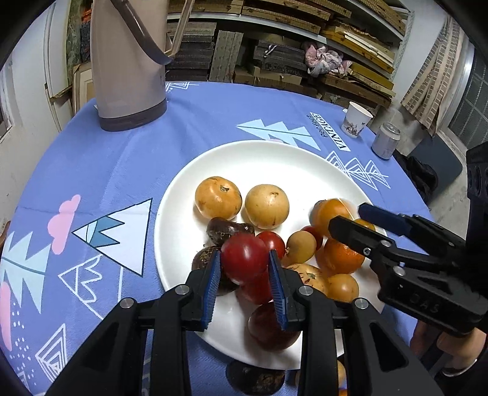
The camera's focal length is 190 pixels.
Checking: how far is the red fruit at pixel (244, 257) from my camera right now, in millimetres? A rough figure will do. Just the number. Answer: 110
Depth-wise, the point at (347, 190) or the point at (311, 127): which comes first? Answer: point at (347, 190)
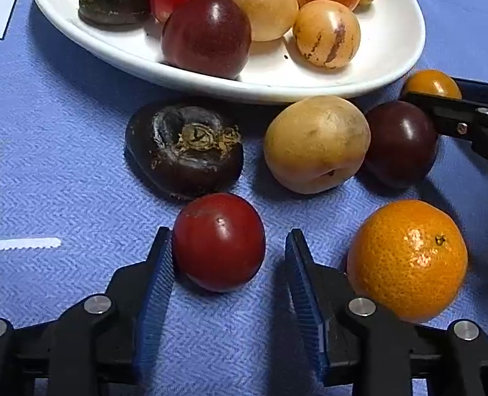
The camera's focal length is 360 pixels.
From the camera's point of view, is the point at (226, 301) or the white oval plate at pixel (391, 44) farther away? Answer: white oval plate at pixel (391, 44)
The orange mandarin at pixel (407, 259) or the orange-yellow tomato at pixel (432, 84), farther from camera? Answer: orange-yellow tomato
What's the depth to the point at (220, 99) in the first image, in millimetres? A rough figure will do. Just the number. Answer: 391
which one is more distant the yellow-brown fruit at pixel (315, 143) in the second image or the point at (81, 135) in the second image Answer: point at (81, 135) in the second image
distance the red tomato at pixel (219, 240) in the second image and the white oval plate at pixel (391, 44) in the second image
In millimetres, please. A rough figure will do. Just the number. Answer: 168
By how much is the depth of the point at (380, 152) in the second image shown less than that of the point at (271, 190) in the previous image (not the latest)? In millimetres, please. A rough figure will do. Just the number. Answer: 34
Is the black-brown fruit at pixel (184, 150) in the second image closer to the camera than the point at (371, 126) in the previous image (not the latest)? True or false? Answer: true
